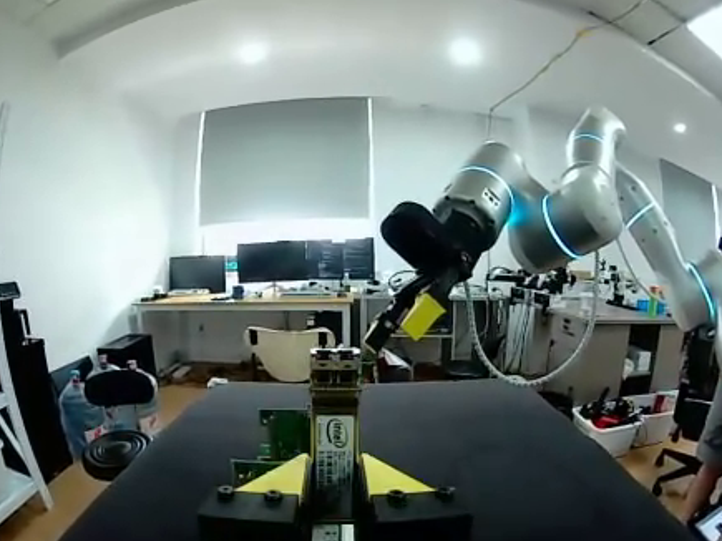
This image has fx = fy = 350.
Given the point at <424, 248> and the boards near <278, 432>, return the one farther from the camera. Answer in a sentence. Checking the point at <424, 248> against the boards near <278, 432>, the farther from the camera turns out to be the point at <424, 248>.
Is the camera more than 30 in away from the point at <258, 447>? nope
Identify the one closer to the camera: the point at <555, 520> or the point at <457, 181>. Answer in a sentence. Comparing the point at <555, 520> with the point at <457, 181>, the nearer to the camera is the point at <555, 520>.
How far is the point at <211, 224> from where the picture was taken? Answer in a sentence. The point at <211, 224> appears at a camera distance of 123.9 in.
